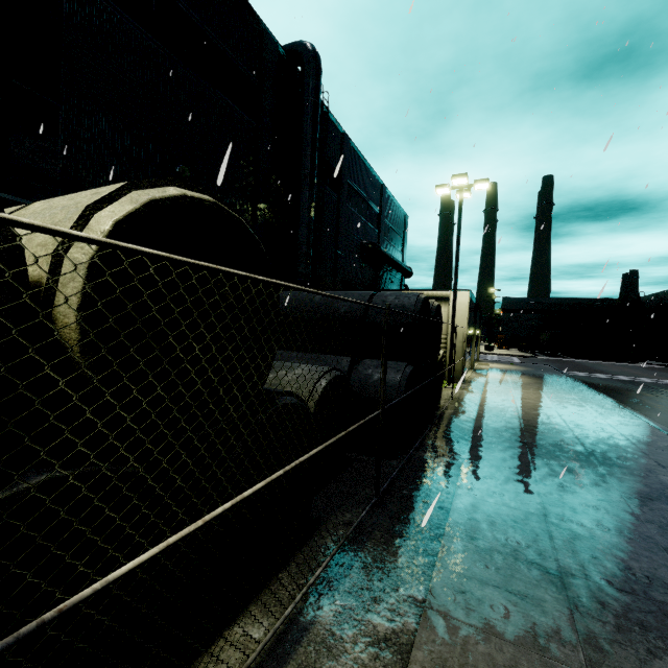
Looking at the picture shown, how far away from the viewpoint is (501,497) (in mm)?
5328

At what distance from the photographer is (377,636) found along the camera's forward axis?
9.80 feet

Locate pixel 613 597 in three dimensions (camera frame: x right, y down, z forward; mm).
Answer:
(2816, 2658, 3369)

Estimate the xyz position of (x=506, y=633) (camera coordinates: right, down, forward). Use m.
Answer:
(1.50, 2.60, 2.90)

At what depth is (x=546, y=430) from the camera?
9.34 meters

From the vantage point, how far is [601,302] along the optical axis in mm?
64062

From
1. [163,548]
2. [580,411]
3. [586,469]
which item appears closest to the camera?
[163,548]

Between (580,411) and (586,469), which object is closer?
(586,469)

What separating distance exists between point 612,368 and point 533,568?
137 ft

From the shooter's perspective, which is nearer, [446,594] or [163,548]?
[163,548]

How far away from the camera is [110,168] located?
9070 mm

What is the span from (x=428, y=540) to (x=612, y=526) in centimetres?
265

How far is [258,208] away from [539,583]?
14.5 metres

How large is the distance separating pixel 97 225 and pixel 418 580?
4.42 meters

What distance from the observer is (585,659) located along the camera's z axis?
8.86ft

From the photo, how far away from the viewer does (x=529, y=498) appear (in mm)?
5344

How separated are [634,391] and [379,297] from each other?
20.2m

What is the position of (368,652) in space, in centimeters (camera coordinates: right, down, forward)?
(30, 270, 283)

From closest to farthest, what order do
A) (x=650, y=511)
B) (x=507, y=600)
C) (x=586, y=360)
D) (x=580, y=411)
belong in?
(x=507, y=600), (x=650, y=511), (x=580, y=411), (x=586, y=360)

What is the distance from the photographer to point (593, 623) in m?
3.04

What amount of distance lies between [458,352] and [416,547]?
15.1 metres

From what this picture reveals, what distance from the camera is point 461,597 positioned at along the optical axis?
10.7ft

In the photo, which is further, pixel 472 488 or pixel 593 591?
pixel 472 488
